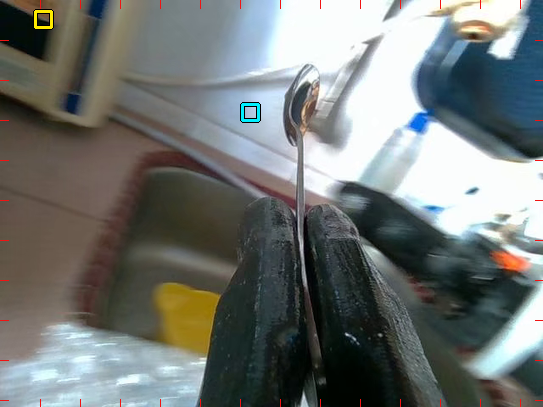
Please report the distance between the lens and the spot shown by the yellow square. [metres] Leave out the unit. 0.269
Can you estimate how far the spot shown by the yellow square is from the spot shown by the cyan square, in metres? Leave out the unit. 0.278
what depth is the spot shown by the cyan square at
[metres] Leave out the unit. 0.505
